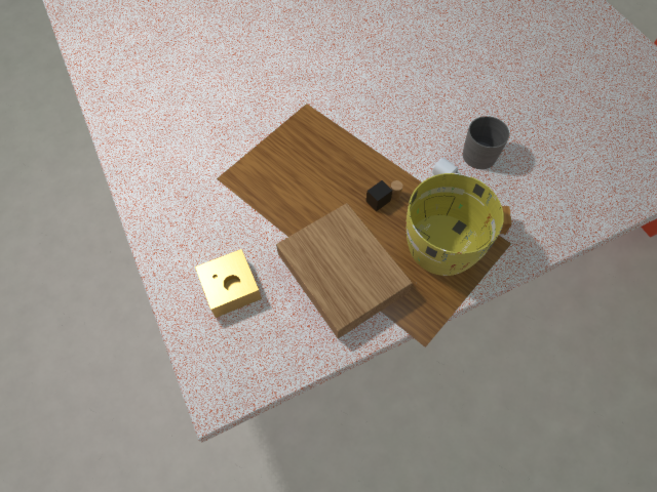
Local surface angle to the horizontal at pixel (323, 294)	0°
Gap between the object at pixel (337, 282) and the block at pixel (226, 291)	5.3 centimetres
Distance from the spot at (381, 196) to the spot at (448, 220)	12.5 centimetres
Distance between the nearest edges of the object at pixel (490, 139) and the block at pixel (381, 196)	16.3 centimetres
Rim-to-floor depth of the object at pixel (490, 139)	6.4 centimetres
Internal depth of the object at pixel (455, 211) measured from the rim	10.4 centimetres
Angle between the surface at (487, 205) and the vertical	4°
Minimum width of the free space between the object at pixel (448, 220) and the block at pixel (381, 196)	5.4 centimetres
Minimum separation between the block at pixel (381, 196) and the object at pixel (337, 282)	4.4 centimetres
